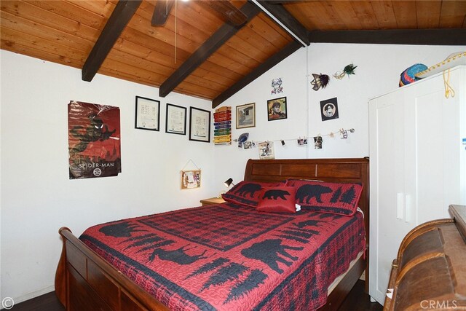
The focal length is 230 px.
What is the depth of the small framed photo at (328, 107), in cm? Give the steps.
Edge pixels: (328, 98), (330, 119)
Real size ≈ 26.7 cm
Size in pixels = √((330 − 328)² + (119 − 98)²) = 21 px
Depth = focal length × real size ÷ size in pixels = 230 × 26.7 ÷ 21 = 292.4 cm
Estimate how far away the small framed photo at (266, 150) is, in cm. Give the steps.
Edge pixels: (266, 141), (266, 159)
Real size ≈ 27.2 cm
Size in pixels = 159 − 141 = 18 px
Depth = focal length × real size ÷ size in pixels = 230 × 27.2 ÷ 18 = 347.6 cm
